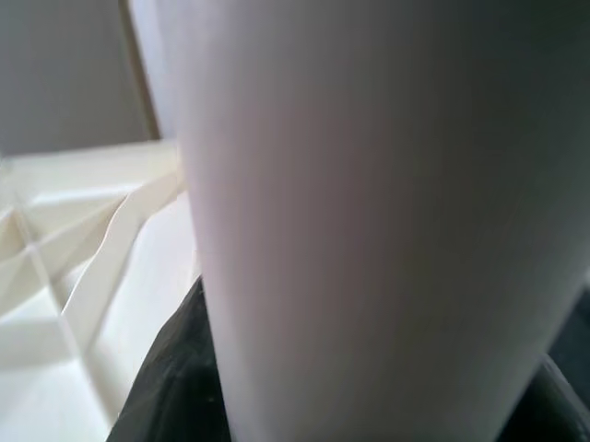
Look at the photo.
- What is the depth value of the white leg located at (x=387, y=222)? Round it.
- 2 inches
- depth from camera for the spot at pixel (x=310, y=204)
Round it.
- 2 inches
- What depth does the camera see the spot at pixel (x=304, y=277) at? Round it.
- 2 inches
